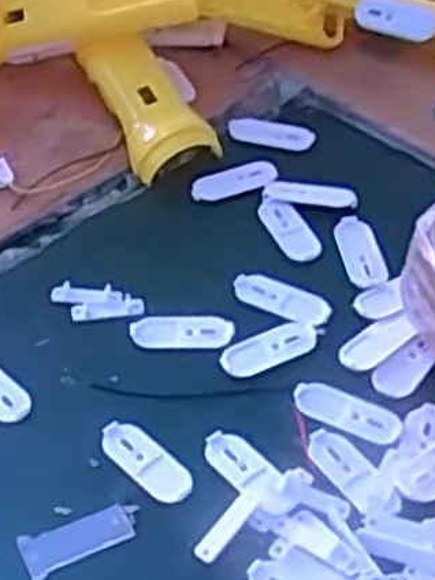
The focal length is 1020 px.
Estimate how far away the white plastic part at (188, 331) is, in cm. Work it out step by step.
Edges: (129, 333), (234, 333)
Actual span ≈ 5.3 cm
Apparent span = 234 - 129 = 105 px
Distance from the camera = focal length × actual span / apparent span = 1020 × 5.3 / 105 = 51.5 cm
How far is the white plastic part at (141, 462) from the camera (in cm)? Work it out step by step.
Edges: (104, 427), (186, 498)
Actual span ≈ 4.9 cm
Apparent span = √((186 - 104)² + (498 - 427)²) = 108 px
Distance from the camera = focal length × actual span / apparent span = 1020 × 4.9 / 108 = 46.3 cm
